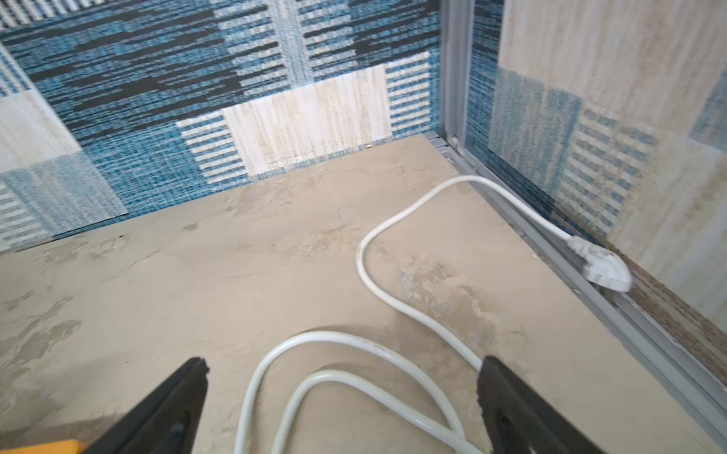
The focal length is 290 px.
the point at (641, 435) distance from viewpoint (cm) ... 19.2
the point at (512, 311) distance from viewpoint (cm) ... 25.4
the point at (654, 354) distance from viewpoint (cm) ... 23.7
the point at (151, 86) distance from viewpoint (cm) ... 37.9
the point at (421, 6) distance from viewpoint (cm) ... 40.8
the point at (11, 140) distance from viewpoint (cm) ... 37.0
